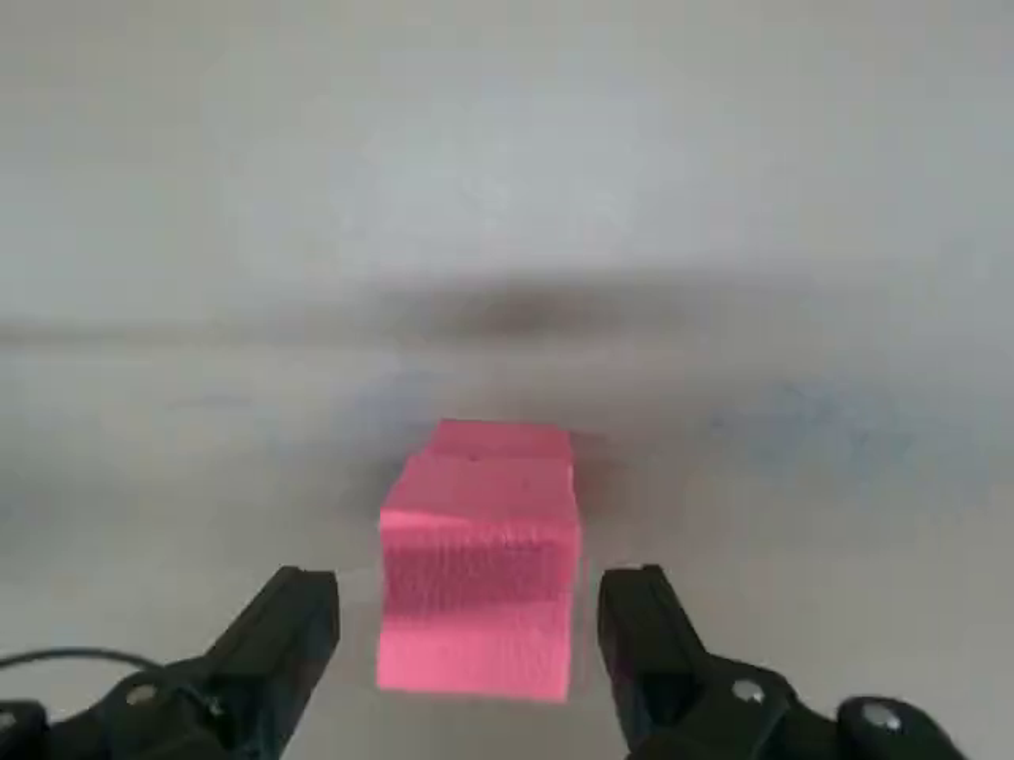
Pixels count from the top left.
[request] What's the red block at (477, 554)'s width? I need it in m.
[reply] approximately 0.059m
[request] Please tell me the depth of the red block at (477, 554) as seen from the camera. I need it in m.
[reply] approximately 0.183m
